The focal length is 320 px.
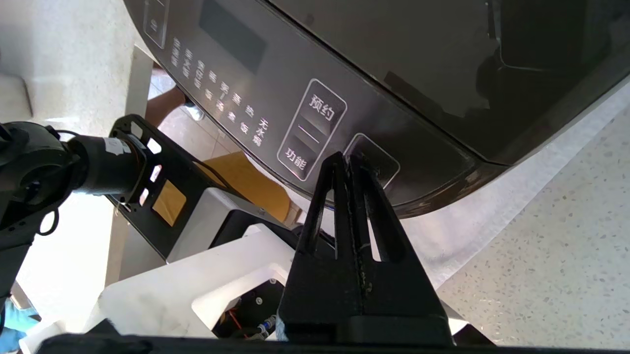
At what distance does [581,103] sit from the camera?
88 mm

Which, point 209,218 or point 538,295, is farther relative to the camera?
point 209,218

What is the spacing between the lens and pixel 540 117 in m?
0.094

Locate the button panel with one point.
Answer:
(315,130)

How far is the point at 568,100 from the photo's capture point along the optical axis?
8.9 centimetres

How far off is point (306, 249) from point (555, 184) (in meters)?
0.277

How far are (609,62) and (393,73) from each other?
58 millimetres

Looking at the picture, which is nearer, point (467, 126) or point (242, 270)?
point (467, 126)

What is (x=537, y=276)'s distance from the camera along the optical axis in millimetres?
298

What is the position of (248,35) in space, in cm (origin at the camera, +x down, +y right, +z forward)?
(-6.6, -3.1, 14.6)

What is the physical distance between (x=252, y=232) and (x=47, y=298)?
116.7 centimetres

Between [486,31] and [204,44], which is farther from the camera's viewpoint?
[204,44]

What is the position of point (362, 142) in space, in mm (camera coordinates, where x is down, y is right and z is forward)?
(-15, 18, 129)

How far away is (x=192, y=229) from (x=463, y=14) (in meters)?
0.477

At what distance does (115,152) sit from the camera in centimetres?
48.6

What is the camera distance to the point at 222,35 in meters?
0.155

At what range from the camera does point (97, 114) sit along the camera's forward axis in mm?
634

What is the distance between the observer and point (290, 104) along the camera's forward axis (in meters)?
0.145
